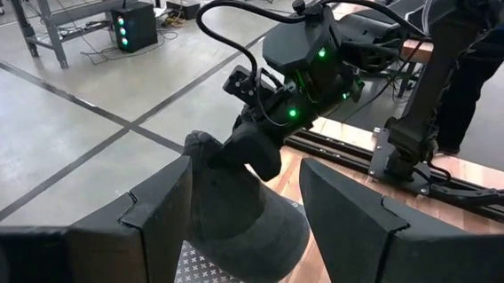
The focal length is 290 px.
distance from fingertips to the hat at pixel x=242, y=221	30 cm
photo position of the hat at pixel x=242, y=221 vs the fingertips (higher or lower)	lower
